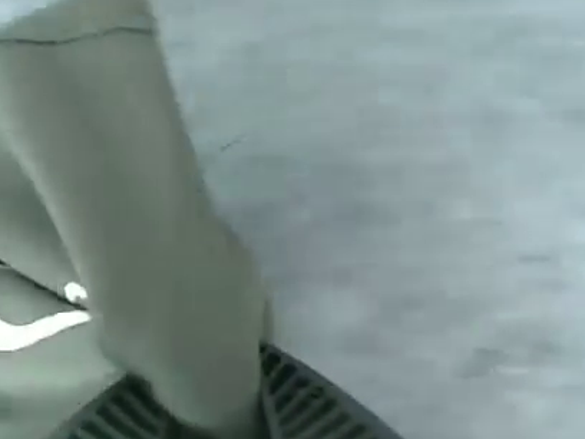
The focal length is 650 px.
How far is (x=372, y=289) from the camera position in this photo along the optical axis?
23.4 centimetres

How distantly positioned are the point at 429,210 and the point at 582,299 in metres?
0.062

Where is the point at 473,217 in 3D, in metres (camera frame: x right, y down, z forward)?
(0.065, -0.001, 0.235)

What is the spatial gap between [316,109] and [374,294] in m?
0.070

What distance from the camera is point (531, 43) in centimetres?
23.6

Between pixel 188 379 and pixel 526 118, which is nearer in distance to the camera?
pixel 188 379

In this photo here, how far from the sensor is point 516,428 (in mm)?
233

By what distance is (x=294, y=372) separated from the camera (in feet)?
0.400

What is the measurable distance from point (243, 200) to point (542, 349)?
0.119 metres

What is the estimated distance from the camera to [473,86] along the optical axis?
23.6 cm

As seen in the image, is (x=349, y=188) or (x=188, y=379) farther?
(x=349, y=188)

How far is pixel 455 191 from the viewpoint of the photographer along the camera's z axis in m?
0.235

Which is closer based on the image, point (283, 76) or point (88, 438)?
point (88, 438)

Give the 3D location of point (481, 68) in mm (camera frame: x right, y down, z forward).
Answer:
(67, -53, 236)

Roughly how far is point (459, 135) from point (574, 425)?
0.111m

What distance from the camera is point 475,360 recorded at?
23.4 cm

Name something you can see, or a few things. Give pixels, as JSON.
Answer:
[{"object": "dark olive shirt", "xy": [93, 188]}]

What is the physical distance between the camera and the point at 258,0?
23.7 centimetres
